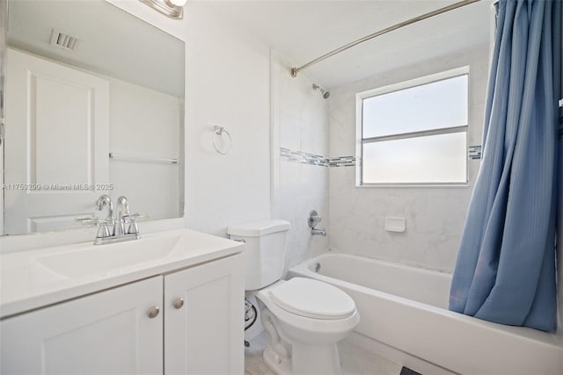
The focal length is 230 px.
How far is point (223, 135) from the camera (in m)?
1.412
